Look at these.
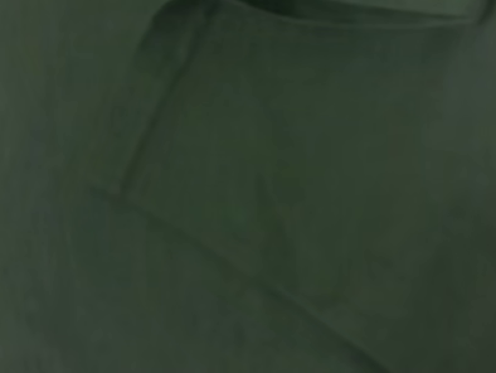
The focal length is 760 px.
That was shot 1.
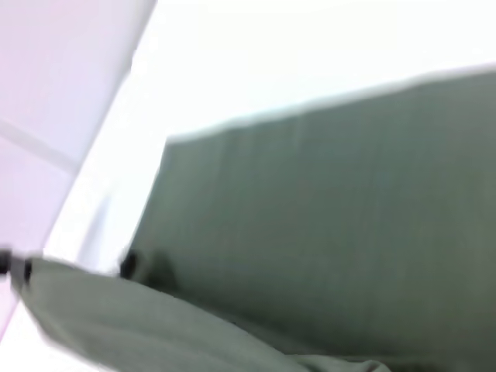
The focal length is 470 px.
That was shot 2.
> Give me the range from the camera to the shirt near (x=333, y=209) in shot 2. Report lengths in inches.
Approx. 14.9 inches.
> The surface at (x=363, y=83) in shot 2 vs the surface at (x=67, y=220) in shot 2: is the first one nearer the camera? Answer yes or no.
Yes.
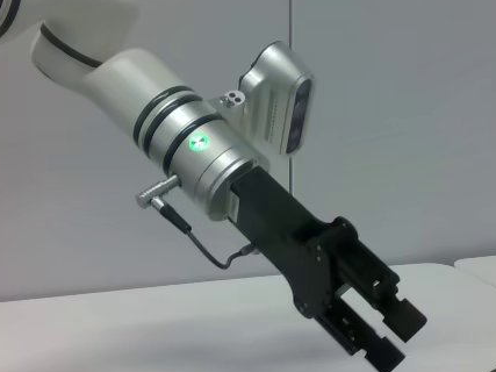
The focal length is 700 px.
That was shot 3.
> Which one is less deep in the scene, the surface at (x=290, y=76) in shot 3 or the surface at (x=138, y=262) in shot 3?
The surface at (x=290, y=76) in shot 3.
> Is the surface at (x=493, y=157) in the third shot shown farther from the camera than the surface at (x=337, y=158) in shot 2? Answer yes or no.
Yes.
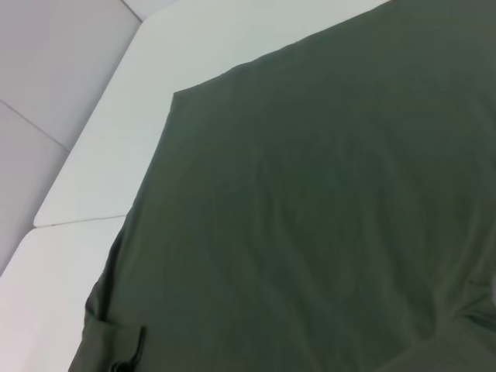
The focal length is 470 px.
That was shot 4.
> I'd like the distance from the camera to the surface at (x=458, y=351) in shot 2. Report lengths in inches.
Approx. 10.6 inches.
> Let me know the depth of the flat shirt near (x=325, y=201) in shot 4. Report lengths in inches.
Approx. 18.5 inches.
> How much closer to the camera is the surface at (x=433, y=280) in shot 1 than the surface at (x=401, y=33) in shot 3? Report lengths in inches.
25.0 inches.
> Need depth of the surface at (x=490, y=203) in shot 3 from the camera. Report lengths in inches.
Approx. 36.4 inches.
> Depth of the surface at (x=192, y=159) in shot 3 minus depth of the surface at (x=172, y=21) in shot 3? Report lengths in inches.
Approx. -10.9 inches.
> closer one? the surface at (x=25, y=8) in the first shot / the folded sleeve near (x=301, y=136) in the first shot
The folded sleeve near (x=301, y=136) in the first shot.
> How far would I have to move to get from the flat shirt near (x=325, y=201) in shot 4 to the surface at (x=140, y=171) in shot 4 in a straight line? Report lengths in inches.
Approx. 14.8 inches.
